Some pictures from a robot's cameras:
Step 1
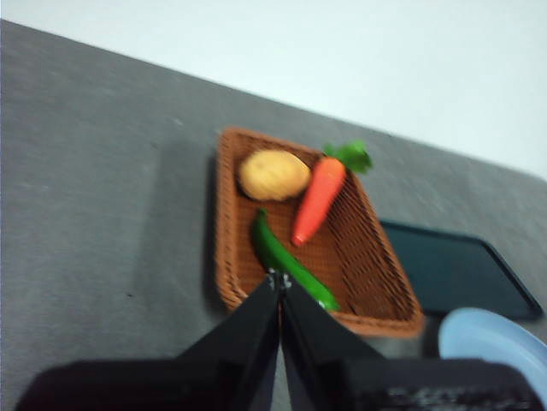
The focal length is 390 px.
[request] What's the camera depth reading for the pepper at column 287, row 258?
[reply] 381 mm.
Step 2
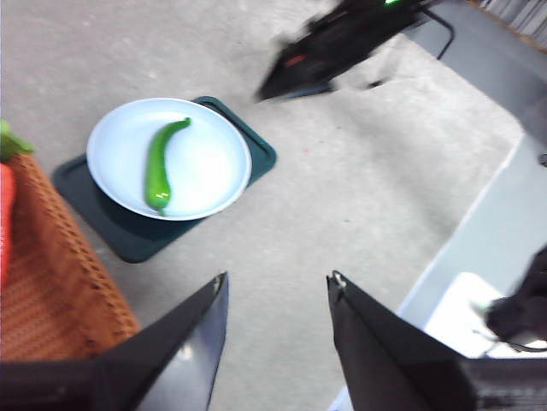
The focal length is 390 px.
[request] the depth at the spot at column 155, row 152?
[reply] 508 mm.
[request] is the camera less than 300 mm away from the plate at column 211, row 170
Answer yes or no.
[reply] No.
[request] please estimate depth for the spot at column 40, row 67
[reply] 563 mm.
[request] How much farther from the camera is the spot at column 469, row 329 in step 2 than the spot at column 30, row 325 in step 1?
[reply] 223 mm.
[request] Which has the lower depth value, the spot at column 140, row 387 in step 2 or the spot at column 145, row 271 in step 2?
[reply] The spot at column 140, row 387 in step 2.
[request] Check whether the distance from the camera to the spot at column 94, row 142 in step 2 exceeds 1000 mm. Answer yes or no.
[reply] No.
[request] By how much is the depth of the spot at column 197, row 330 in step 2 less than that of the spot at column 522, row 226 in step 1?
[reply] 666 mm.
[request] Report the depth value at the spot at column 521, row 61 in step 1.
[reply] 782 mm.
